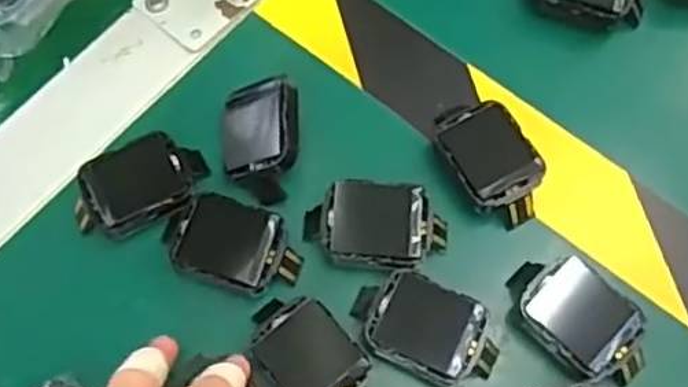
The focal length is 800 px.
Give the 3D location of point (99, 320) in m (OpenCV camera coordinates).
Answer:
(-0.092, 0.048, 0.299)

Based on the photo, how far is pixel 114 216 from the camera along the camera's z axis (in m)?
0.30

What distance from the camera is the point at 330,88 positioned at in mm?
341

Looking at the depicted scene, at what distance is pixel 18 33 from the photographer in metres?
0.31

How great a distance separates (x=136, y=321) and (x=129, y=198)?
1.84 inches

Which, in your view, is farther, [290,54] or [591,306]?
[290,54]

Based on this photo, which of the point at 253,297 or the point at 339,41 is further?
the point at 339,41

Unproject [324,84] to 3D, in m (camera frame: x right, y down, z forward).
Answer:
(-0.008, -0.046, 0.342)

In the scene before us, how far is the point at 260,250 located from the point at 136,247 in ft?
0.17

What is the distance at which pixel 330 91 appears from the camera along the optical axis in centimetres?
34.1

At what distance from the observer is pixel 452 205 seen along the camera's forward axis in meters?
0.32

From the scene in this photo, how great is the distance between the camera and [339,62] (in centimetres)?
34.5

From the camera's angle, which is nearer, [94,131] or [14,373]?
[14,373]

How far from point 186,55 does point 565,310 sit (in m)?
0.19

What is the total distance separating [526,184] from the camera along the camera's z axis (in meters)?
0.31

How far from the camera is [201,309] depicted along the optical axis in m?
0.30

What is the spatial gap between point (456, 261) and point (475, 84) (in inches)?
3.09

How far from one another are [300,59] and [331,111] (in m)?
0.03

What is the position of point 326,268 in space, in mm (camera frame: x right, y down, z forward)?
(-7, 29, 310)

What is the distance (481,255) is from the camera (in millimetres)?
315

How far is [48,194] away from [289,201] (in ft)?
0.32
